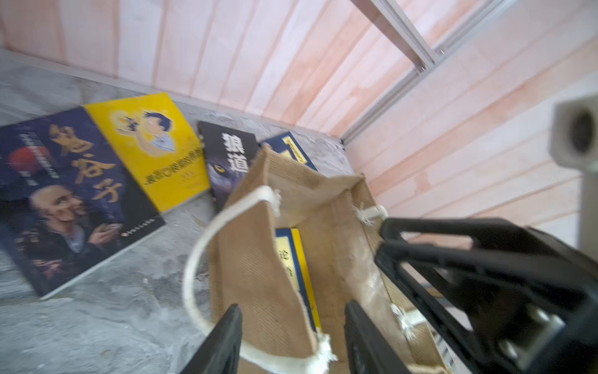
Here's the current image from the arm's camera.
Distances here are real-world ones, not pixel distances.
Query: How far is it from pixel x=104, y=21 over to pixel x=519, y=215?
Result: It comes to 98.1 centimeters.
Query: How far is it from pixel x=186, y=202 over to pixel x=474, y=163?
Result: It comes to 76.4 centimeters.
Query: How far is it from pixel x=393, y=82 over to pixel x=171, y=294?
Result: It comes to 83.3 centimeters.
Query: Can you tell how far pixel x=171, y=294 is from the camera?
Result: The camera is 30.8 centimeters from pixel x=171, y=294.
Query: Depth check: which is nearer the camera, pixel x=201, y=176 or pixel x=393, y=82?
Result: Pixel x=201, y=176 is nearer.
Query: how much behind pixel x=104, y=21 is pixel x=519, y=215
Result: Close to 20.6 centimeters.
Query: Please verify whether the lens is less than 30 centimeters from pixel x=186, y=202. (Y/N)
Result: N
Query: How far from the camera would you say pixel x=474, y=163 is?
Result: It's about 60.9 centimeters away.
